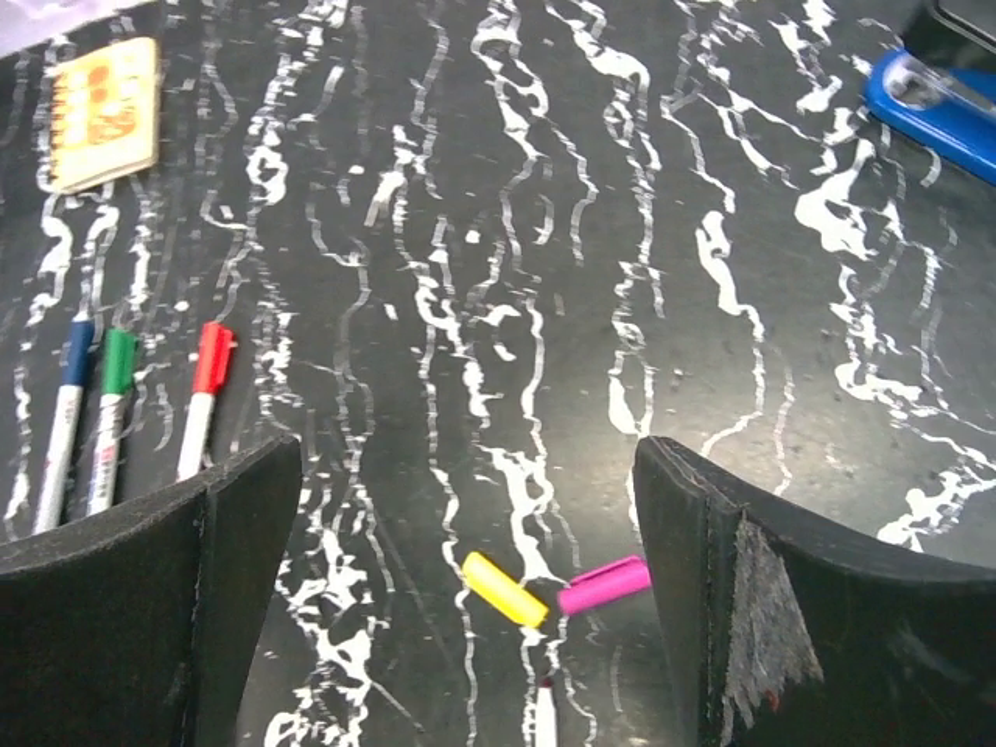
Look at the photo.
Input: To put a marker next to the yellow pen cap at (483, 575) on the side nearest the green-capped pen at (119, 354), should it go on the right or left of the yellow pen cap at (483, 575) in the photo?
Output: left
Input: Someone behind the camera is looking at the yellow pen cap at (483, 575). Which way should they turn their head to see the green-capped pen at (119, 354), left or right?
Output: left
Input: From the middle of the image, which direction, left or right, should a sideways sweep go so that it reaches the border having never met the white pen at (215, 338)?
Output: right
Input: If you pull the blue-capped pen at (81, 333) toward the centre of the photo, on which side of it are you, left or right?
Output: right
